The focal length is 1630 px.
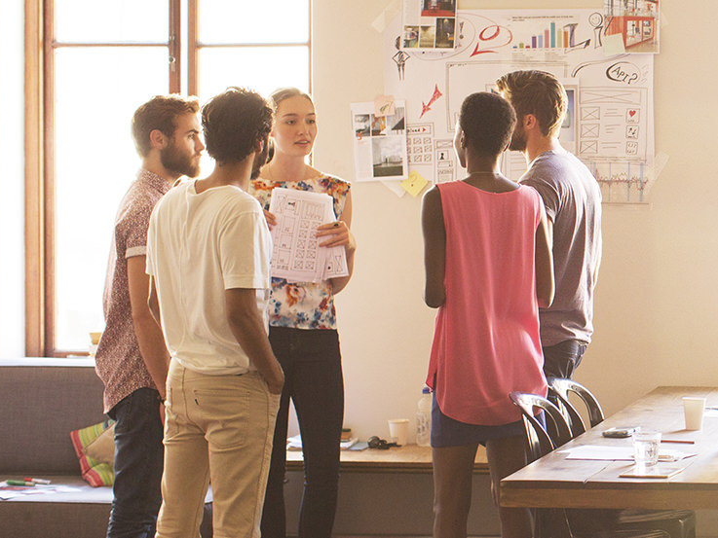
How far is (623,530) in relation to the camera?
4.09 meters

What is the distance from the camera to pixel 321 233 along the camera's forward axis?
4.70 meters

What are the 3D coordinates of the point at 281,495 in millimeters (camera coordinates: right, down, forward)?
(-237, 691, 4949)

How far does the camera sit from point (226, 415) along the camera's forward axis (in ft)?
11.3

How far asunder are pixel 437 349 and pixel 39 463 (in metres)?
2.91

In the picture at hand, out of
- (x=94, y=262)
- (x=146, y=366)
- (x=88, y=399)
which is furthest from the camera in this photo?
(x=94, y=262)

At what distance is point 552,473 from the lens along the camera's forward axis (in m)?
3.01

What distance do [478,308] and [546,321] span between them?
733 millimetres

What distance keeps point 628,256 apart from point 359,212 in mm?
1141

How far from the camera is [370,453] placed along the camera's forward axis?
6405 millimetres

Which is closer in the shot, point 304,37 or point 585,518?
point 585,518

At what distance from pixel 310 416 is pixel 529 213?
1.10 m

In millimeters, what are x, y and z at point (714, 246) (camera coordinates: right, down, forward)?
(1449, -91, 6630)

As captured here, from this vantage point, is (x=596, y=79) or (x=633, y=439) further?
(x=596, y=79)

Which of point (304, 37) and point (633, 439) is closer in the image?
point (633, 439)

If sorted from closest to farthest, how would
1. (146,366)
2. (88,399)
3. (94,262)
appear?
(146,366) < (88,399) < (94,262)

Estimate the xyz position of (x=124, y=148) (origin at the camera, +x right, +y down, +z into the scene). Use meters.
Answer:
(-1.10, -0.57, 7.61)

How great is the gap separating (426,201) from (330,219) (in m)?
0.95

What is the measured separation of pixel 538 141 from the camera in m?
4.76

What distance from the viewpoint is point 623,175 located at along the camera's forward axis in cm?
665

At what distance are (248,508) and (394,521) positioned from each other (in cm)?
336

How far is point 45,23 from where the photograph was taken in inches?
300

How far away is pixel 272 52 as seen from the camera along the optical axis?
7.40m
